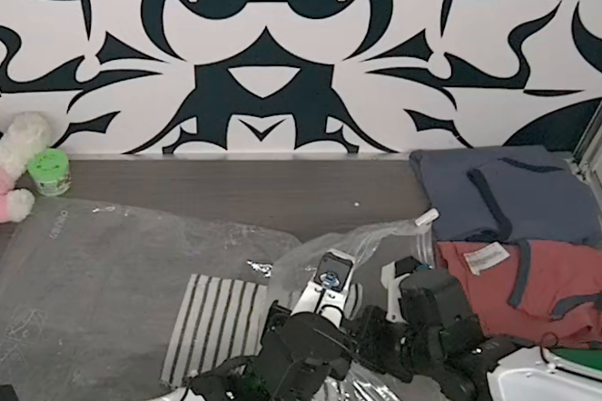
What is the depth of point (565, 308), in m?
1.003
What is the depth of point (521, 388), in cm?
63.6
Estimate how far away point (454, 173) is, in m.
1.167
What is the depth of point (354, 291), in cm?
96.9
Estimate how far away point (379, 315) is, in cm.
82.2
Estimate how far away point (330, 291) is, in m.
0.681
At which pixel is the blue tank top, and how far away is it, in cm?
(497, 192), 114.9 cm
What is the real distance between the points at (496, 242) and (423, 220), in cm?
20.7
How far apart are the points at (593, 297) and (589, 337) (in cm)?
7.7
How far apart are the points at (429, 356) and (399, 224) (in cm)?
27.9
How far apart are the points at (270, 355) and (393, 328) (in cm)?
25.3
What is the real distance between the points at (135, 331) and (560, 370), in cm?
57.7
